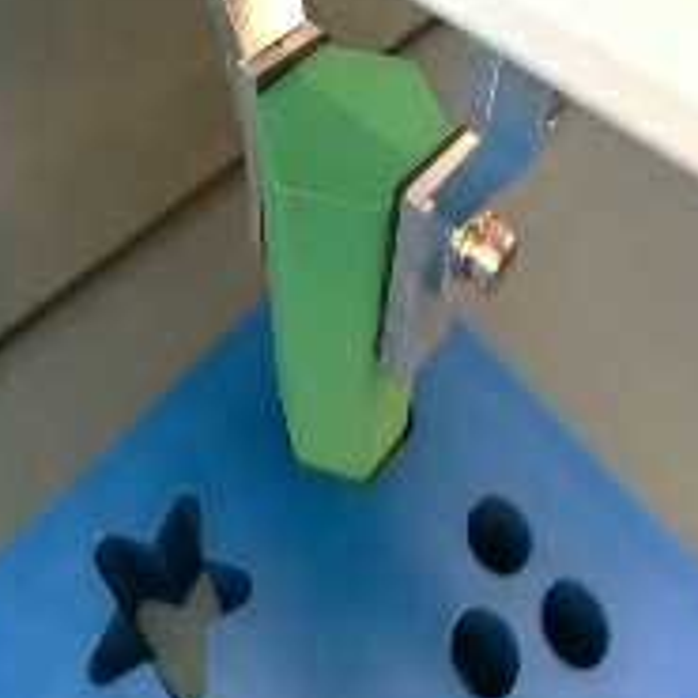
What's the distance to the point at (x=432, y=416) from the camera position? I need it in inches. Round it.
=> 7
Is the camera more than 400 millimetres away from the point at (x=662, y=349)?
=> no
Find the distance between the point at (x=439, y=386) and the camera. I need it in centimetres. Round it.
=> 19
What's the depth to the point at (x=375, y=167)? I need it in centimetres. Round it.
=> 12
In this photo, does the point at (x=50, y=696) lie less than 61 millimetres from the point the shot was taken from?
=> no
